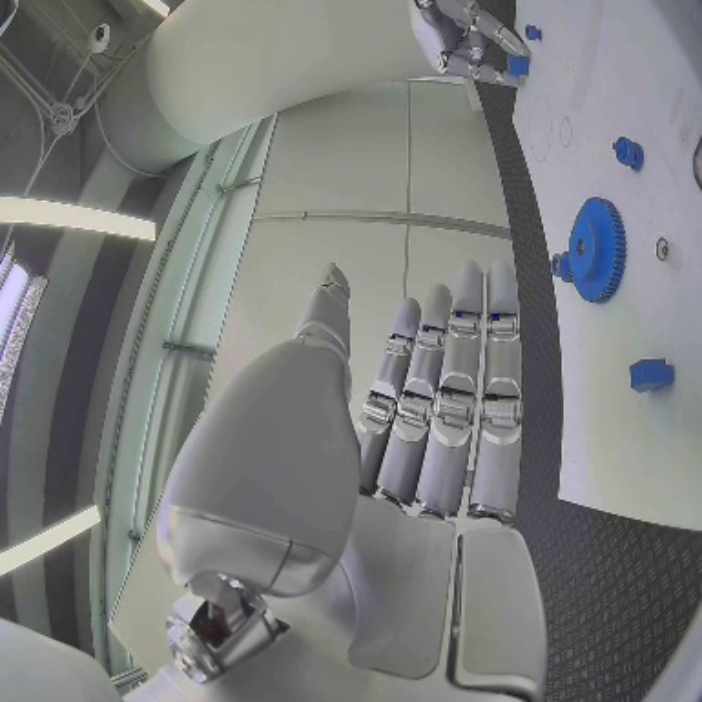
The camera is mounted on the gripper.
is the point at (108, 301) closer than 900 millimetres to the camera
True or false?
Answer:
false
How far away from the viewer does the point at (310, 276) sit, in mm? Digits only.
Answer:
1107
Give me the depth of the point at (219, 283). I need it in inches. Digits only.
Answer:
61.9
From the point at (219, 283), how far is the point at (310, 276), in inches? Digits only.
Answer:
34.7
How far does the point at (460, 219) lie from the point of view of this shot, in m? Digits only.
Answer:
1.021
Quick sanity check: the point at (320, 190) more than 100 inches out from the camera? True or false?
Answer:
false
